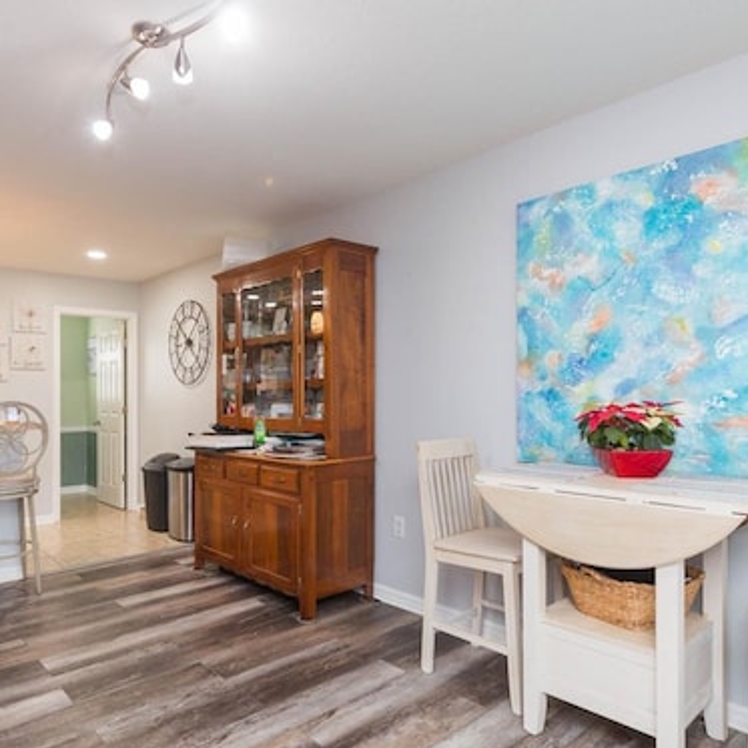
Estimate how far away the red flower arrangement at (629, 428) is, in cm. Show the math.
Opposite edges: (576, 425), (683, 425)
Physical size: about 36.5 cm
Apparent size = 683 - 576 = 107 px
Focal length: about 590 px
Distance from the camera = focal length * physical size / apparent size = 590 * 36.5 / 107 = 201.3 cm
